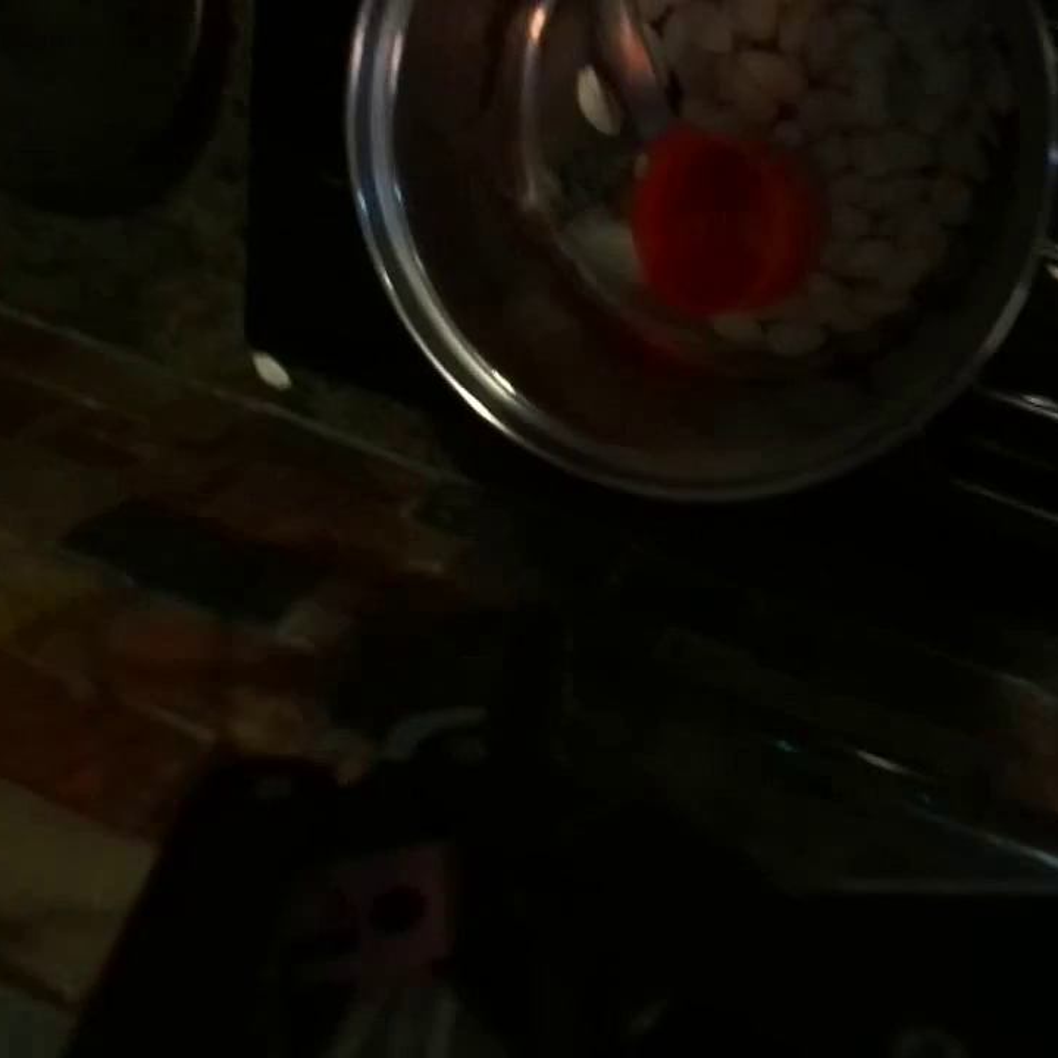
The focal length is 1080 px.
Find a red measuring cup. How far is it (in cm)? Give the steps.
Pixel: (726, 222)
Opposite edges: (630, 210), (813, 248)
Span in the image = √((813 - 630)² + (248 - 210)²) = 187 px
Actual span ≈ 5.8 cm
Depth = focal length × actual span / span in the image = 1080 × 5.8 / 187 = 33.5 cm
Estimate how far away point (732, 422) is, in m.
0.337
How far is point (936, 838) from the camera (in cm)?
34.4
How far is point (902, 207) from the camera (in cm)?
33.2
